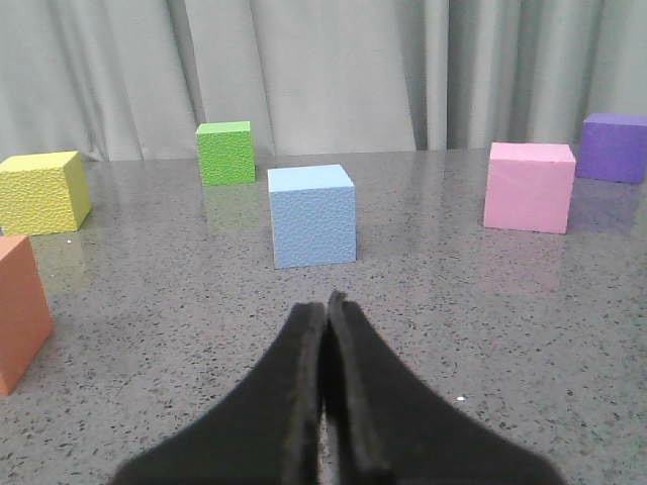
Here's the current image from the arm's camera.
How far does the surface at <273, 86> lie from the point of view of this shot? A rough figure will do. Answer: Maybe 0.68 meters.
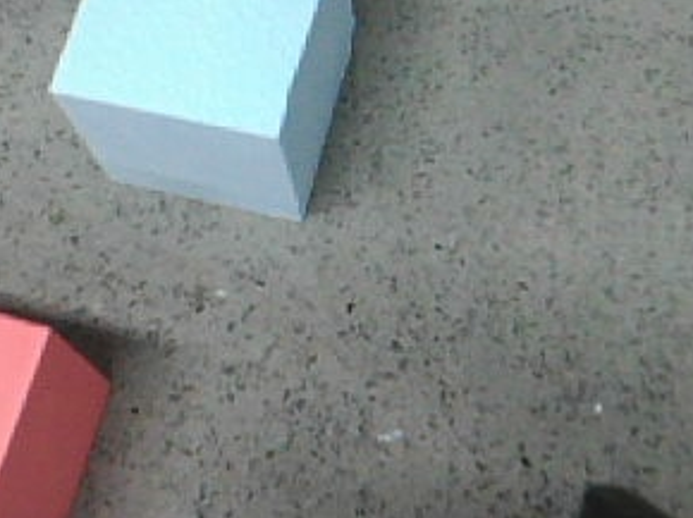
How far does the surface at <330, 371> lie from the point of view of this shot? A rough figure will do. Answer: Maybe 0.32 meters.
